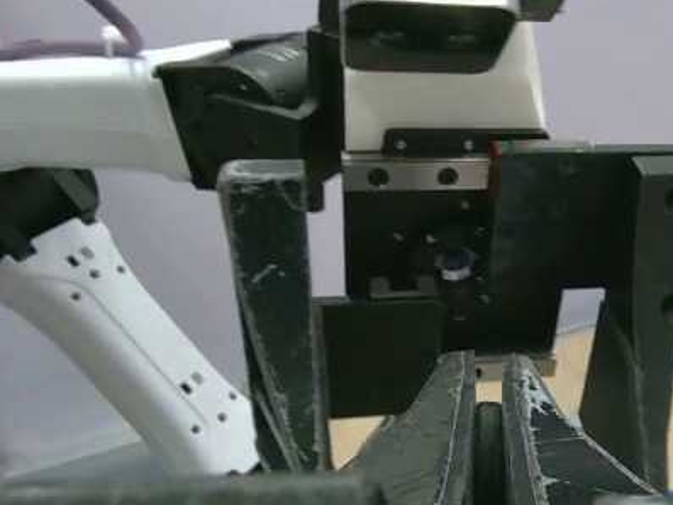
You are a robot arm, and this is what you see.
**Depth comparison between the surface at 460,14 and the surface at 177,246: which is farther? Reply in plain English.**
Of the surface at 460,14 and the surface at 177,246, the one with the larger depth is the surface at 177,246.

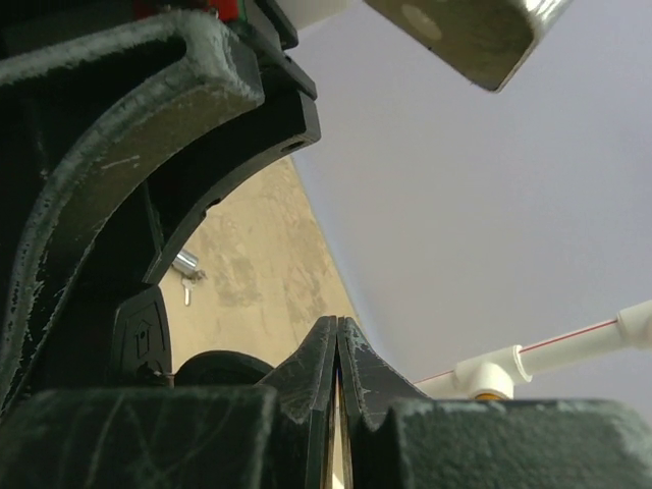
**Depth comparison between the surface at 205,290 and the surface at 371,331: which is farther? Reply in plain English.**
Of the surface at 205,290 and the surface at 371,331, the one with the larger depth is the surface at 371,331.

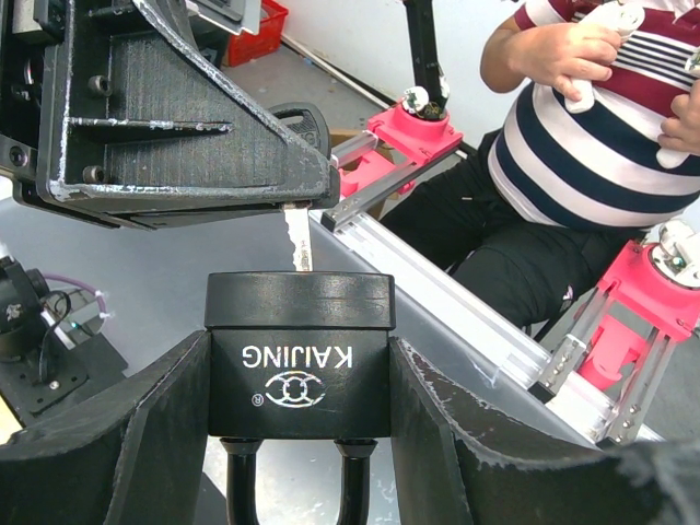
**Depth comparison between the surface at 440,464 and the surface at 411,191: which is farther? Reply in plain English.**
Of the surface at 440,464 and the surface at 411,191, the one with the larger depth is the surface at 411,191.

